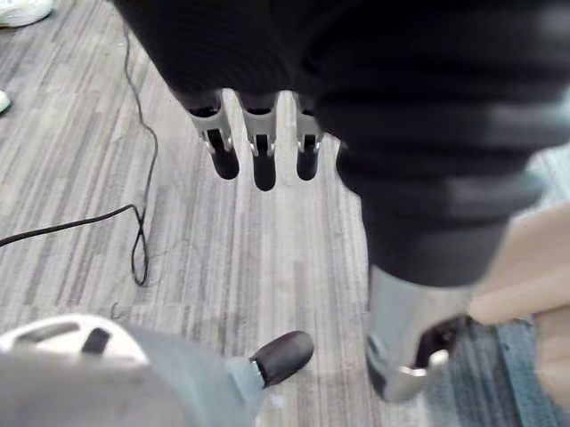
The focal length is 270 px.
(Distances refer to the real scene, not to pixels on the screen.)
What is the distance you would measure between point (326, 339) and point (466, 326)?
30.7 cm

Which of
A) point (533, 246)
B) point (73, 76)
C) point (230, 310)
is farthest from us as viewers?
point (73, 76)

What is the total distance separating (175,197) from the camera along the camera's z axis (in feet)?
2.008

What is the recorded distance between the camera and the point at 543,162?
2.713 ft

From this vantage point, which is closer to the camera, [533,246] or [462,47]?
[462,47]

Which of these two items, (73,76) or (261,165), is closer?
(261,165)

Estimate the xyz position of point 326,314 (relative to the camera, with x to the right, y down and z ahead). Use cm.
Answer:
(7.0, 18.8, 55.0)

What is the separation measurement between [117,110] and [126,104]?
32 mm

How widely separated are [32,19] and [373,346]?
4.436 ft

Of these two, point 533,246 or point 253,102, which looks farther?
point 533,246

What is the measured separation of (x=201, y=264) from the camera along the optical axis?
556mm

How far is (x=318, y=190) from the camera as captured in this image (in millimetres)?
675

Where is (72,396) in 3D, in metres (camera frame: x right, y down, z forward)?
(-0.100, 0.079, 0.123)

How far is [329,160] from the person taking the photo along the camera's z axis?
718 millimetres

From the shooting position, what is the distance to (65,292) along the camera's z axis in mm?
495

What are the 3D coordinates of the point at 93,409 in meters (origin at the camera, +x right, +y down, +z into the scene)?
(-0.094, 0.088, 0.127)

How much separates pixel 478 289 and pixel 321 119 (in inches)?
18.44

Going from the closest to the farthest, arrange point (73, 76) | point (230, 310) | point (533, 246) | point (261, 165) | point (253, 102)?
1. point (253, 102)
2. point (261, 165)
3. point (533, 246)
4. point (230, 310)
5. point (73, 76)

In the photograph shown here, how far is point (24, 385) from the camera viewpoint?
0.368 ft

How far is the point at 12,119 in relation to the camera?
65.6 centimetres

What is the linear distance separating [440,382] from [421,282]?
60.3cm

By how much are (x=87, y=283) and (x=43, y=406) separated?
48.4cm

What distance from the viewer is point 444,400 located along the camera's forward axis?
511 millimetres
